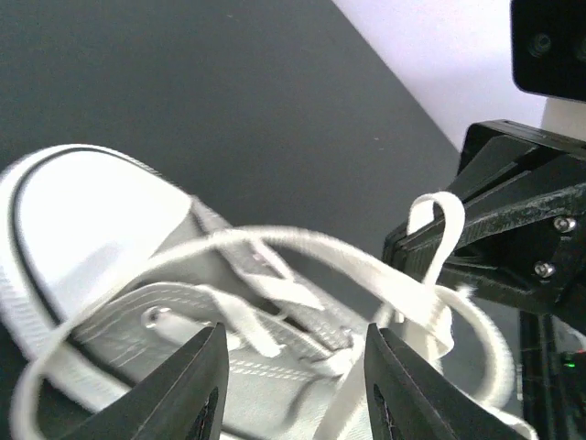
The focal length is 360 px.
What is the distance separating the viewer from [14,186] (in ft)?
0.410

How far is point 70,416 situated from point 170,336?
0.047 m

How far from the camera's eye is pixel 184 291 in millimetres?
133

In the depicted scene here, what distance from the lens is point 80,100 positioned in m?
0.195

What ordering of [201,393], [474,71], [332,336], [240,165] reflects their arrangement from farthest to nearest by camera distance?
1. [474,71]
2. [240,165]
3. [332,336]
4. [201,393]

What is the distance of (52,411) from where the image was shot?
12.9cm

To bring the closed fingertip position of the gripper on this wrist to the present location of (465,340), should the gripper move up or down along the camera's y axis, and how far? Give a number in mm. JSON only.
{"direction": "down", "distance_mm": 74}

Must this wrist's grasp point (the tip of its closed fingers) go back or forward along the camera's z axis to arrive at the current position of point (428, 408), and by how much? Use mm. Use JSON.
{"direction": "back", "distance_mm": 41}

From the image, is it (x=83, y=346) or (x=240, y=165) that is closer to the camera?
(x=83, y=346)

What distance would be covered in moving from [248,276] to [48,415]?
86 millimetres

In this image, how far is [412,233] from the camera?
136mm

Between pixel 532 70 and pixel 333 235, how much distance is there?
16.5 centimetres

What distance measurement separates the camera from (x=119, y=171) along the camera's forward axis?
0.143 m

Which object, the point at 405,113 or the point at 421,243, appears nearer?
the point at 421,243

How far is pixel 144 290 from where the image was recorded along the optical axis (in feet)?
0.426

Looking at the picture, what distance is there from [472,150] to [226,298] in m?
0.139

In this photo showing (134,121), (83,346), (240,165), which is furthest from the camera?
(240,165)

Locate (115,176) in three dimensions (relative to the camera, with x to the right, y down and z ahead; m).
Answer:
(-0.070, -0.018, 0.141)

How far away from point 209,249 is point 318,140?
209mm

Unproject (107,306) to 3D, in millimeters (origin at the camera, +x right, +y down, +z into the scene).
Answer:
(-66, 30, 127)

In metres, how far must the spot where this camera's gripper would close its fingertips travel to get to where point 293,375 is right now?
0.062

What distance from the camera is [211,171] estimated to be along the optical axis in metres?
0.231

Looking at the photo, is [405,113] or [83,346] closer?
[83,346]

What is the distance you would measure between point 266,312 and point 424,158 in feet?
1.309

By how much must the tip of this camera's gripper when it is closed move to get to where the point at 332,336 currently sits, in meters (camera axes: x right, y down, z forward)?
(0.015, 0.013, 0.050)

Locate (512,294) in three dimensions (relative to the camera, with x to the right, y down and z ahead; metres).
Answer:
(0.091, 0.030, 0.148)

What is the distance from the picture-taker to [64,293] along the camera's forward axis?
0.405ft
